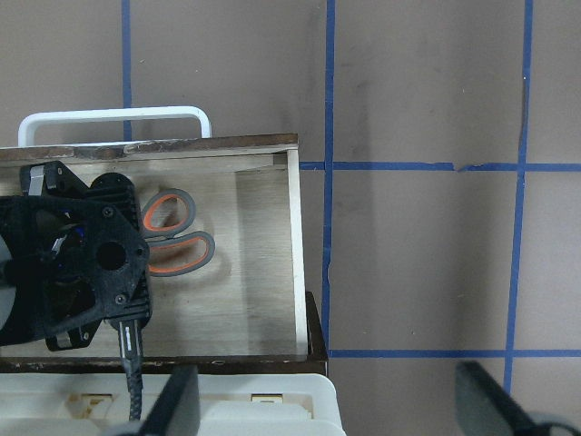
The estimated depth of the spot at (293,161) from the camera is 35.5 cm.
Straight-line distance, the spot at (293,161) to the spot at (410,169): 21.8 cm.
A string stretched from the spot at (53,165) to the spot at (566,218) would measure 56.1 cm.
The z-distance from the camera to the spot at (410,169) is 51.9 cm.
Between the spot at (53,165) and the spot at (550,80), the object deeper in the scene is the spot at (550,80).
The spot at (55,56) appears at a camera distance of 49.9 cm.
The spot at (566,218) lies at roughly 52.8 cm from the camera.
